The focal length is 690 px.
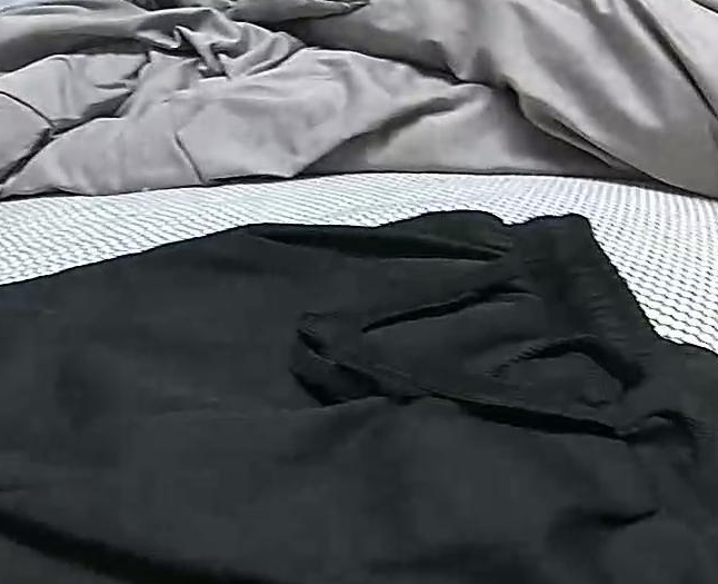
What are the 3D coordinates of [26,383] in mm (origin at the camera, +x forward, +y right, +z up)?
(273, -145, -36)

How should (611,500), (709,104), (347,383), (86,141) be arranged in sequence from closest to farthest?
(611,500)
(347,383)
(709,104)
(86,141)

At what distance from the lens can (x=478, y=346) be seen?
259 millimetres

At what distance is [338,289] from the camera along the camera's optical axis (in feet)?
1.048

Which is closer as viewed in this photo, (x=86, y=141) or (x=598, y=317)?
(x=598, y=317)

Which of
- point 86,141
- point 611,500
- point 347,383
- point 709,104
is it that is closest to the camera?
point 611,500

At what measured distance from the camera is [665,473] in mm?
174

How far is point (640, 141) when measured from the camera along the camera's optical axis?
0.511 metres

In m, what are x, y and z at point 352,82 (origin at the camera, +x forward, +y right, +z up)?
(0.609, 0.001, 0.192)

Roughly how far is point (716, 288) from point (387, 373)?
0.857 feet

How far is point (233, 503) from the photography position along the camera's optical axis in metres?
0.178

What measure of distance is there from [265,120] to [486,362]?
417 millimetres

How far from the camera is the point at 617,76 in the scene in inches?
19.88

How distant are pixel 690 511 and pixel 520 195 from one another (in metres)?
0.381

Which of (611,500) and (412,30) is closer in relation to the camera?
(611,500)

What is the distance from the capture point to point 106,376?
271 millimetres

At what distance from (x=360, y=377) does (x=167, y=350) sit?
95 mm

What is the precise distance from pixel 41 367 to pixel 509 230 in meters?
0.235

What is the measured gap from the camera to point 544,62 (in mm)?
533

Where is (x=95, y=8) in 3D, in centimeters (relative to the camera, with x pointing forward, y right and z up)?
(74.2, -29.4, 36.2)

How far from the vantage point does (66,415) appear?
248mm

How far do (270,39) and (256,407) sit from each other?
524 millimetres

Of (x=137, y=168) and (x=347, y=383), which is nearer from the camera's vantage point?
(x=347, y=383)
